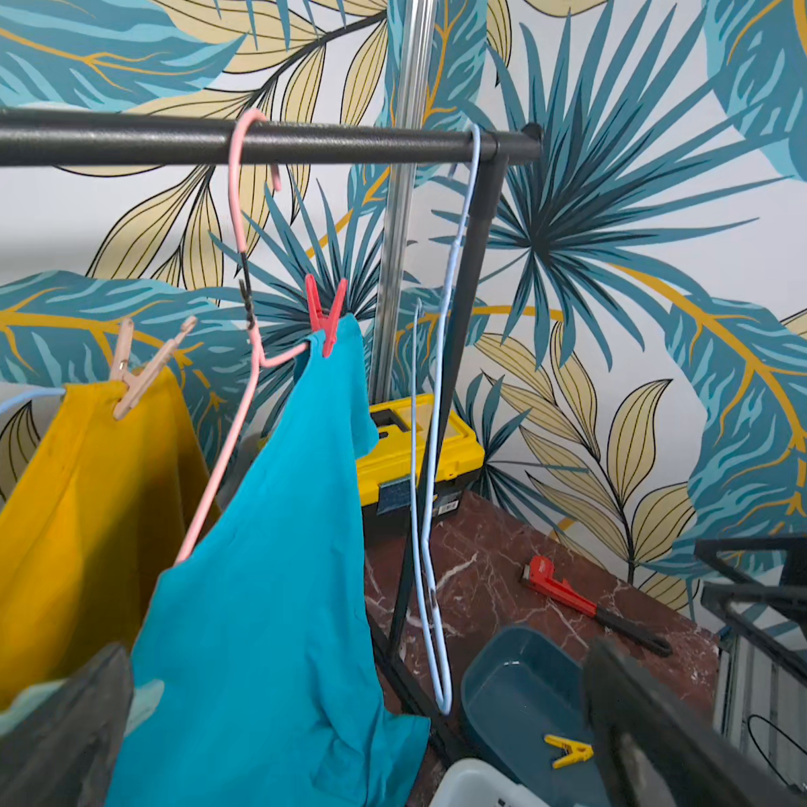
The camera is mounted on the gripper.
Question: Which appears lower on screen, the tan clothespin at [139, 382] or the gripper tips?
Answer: In the image, the gripper tips appear lower than the tan clothespin at [139, 382].

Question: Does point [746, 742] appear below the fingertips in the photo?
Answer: Yes.

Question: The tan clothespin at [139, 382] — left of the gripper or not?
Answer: yes

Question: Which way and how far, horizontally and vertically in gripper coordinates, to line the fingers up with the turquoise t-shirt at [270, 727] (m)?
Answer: It's 0.07 m to the left and 0.29 m down.

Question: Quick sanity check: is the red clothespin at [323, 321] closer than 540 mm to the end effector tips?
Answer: yes

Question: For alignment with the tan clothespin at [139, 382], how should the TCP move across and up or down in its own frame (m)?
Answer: In the gripper's frame, pointing the fingers straight at the tan clothespin at [139, 382] calls for a shift of 0.14 m to the left and 0.03 m down.

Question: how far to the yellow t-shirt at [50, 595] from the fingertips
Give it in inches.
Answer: The yellow t-shirt at [50, 595] is 7 in away.

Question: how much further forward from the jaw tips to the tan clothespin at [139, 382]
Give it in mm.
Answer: Still 198 mm.

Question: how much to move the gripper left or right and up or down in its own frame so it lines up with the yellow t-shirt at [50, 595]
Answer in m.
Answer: In the gripper's own frame, pointing the fingers straight at the yellow t-shirt at [50, 595] calls for a shift of 0.14 m to the left and 0.08 m down.

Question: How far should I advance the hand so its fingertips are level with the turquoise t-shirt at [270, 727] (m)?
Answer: Approx. 0.15 m.

